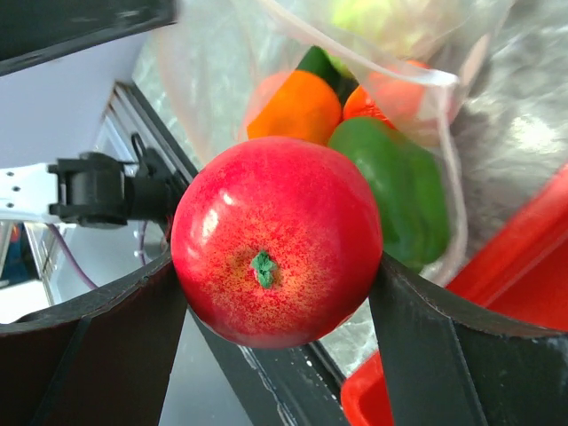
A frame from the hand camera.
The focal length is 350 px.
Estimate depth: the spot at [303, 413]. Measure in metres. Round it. About 0.35 m from the camera.
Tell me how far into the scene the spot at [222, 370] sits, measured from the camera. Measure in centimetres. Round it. Roughly 43 cm from the viewpoint.
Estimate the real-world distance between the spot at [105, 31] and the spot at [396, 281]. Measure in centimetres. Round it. They're about 13 cm apart.
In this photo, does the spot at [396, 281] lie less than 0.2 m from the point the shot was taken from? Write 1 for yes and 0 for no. 1
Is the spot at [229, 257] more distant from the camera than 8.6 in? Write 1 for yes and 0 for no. 0
